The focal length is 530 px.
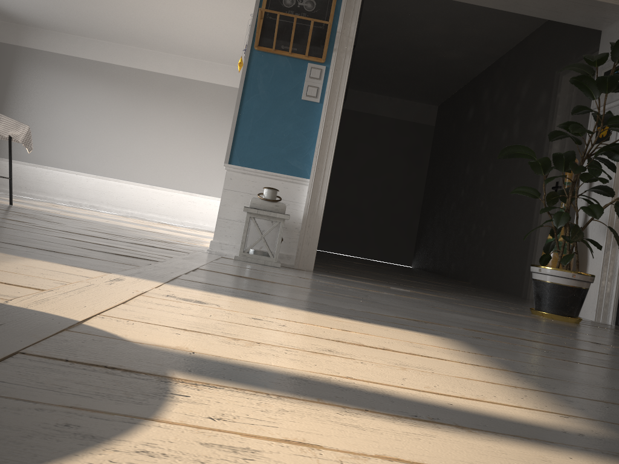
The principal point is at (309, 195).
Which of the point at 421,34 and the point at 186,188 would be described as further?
the point at 186,188

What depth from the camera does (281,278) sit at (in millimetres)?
2534

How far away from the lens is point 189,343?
934mm

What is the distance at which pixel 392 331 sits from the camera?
150 cm

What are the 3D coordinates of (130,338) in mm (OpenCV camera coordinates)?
(-300, 240, 899)

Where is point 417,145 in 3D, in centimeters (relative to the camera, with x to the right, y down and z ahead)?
(198, -92, 981)

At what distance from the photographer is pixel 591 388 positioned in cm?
119

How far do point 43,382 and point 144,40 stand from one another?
9344 millimetres

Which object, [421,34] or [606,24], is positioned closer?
[606,24]

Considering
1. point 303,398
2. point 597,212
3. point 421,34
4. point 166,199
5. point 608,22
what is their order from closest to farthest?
point 303,398, point 597,212, point 608,22, point 421,34, point 166,199

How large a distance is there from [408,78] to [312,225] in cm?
570

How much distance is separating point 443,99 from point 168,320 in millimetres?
8922

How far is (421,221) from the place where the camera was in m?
9.52

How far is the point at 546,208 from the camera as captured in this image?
3.33m

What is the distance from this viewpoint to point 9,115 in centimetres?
943

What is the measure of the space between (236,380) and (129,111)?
9496mm

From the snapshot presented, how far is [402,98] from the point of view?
32.2 ft

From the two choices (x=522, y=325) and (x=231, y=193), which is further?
(x=231, y=193)

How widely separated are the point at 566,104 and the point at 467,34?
176cm

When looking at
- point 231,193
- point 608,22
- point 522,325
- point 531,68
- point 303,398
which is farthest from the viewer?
point 531,68

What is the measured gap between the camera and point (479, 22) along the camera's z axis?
6.18 m

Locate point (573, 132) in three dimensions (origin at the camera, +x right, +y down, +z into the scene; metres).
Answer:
(1.54, -0.37, 3.11)

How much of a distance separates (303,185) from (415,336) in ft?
7.25
